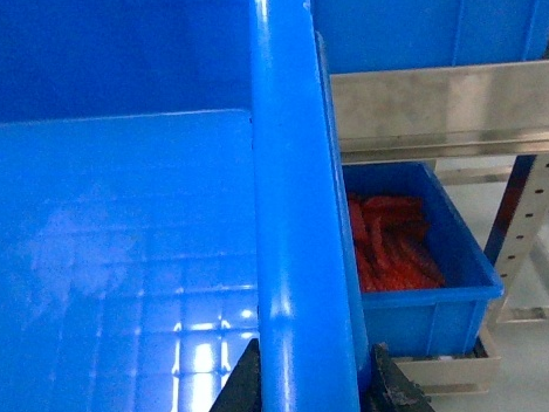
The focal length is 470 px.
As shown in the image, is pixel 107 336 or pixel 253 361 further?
pixel 107 336

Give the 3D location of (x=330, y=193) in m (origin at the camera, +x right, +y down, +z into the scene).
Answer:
(0.011, -0.002, 0.091)

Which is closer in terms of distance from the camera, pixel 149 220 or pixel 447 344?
pixel 149 220

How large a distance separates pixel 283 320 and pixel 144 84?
249 mm

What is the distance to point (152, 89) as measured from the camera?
0.297 metres

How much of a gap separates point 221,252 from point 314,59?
16.5 cm

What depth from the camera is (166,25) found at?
0.265 m

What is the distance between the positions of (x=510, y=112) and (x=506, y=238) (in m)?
0.401

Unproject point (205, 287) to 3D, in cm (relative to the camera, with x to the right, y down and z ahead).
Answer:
(-3.7, 4.4, 25.0)

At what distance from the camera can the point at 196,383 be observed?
0.222 meters

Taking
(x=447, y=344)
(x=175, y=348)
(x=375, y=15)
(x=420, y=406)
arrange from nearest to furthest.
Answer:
(x=420, y=406) < (x=175, y=348) < (x=375, y=15) < (x=447, y=344)

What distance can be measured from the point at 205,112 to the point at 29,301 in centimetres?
15.3

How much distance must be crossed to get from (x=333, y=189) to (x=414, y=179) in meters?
1.017

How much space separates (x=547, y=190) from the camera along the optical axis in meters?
0.774

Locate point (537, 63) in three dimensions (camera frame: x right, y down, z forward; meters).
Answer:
(0.266, -0.143, 0.495)

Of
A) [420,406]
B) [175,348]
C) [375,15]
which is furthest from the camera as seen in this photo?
[375,15]

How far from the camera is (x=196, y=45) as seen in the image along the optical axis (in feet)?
0.901

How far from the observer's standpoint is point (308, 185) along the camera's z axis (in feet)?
0.305

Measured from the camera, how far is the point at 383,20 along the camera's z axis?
0.471 metres

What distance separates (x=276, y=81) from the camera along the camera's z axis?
0.108 m

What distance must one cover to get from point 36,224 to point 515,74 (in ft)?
1.529

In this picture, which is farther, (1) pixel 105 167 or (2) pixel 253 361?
(1) pixel 105 167

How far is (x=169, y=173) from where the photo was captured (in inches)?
11.32
